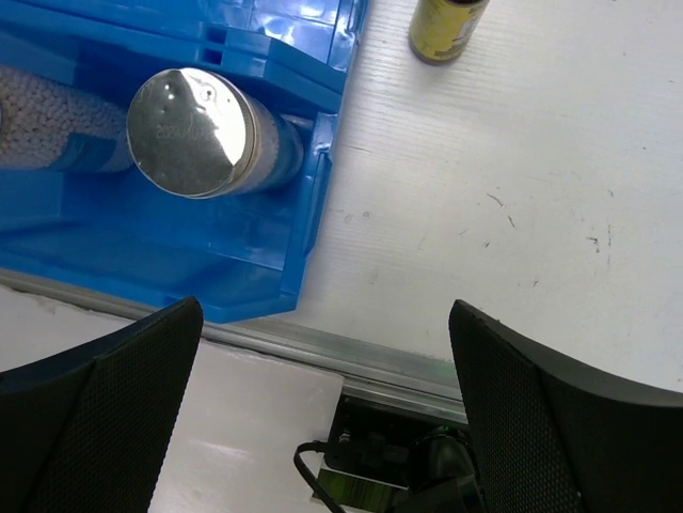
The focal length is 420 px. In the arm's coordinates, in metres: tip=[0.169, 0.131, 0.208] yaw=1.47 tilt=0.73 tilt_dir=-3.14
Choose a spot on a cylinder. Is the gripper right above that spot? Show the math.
Cylinder: pixel (205, 141)
Where the gripper would land: (356, 243)
Error right in the image ≈ -0.060 m
Error up in the image ≈ 0.063 m
Image right, in the arm's axes = (cos(yaw), sin(yaw)) = (cos(1.47), sin(1.47)) = (0.101, 0.995)
Image up, in the arm's axes = (-sin(yaw), cos(yaw)) = (-0.995, 0.101)
Move = error right × image right + error up × image up = -0.060 × (0.101, 0.995) + 0.063 × (-0.995, 0.101) = (-0.069, -0.053) m
Goal = tip + move = (0.169, 0.131) + (-0.069, -0.053) = (0.100, 0.078) m
Length of the move = √((-0.069)² + (-0.053)²) = 0.087 m
Lined up (within 0.02 m)? 0.087 ≥ 0.02, so no
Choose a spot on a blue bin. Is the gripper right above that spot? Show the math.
Blue bin: pixel (110, 234)
Where the gripper would land: (356, 243)
Error right in the image ≈ -0.203 m
Error up in the image ≈ 0.007 m
Image right, in the arm's axes = (cos(yaw), sin(yaw)) = (cos(1.47), sin(1.47)) = (0.101, 0.995)
Image up, in the arm's axes = (-sin(yaw), cos(yaw)) = (-0.995, 0.101)
Move = error right × image right + error up × image up = -0.203 × (0.101, 0.995) + 0.007 × (-0.995, 0.101) = (-0.027, -0.201) m
Goal = tip + move = (0.169, 0.131) + (-0.027, -0.201) = (0.142, -0.070) m
Length of the move = √((-0.027)² + (-0.201)²) = 0.203 m
Lined up (within 0.02 m)? 0.203 ≥ 0.02, so no
